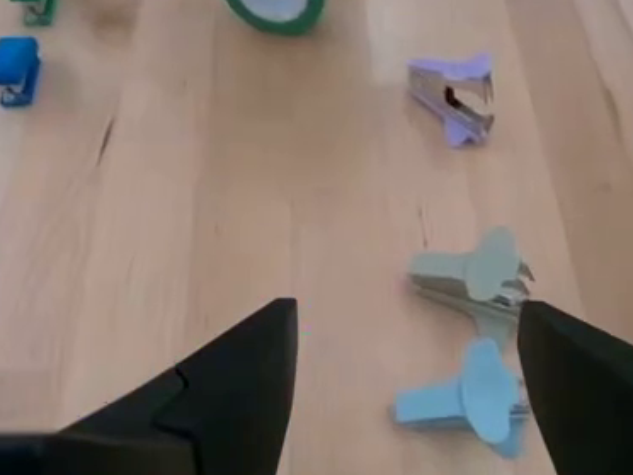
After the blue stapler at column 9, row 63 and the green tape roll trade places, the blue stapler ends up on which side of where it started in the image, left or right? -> right
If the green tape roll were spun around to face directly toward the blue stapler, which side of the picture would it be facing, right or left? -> left
